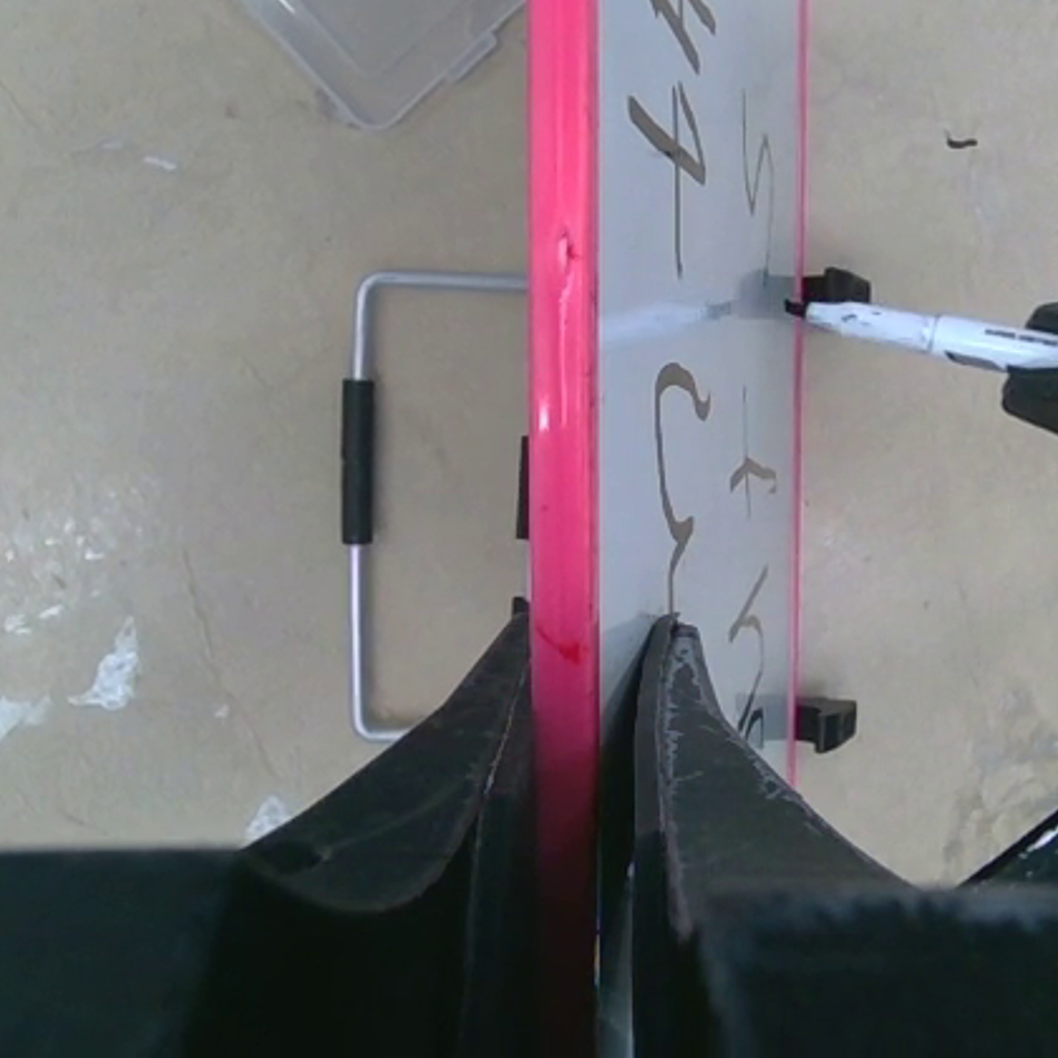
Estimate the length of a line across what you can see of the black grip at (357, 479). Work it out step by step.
Physical span: about 5.4 cm
Edge pixels: (357, 379), (357, 545)
Apparent span = 545 - 379 = 166 px
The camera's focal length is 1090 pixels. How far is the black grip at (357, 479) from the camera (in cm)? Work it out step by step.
Distance = focal length * physical span / apparent span = 1090 * 5.4 / 166 = 35.5 cm
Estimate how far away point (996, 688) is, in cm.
42.7
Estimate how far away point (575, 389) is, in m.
0.105
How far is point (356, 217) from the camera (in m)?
0.346
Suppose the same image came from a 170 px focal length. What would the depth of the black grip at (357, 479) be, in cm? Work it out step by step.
Distance = focal length * physical span / apparent span = 170 * 5.4 / 166 = 5.5 cm
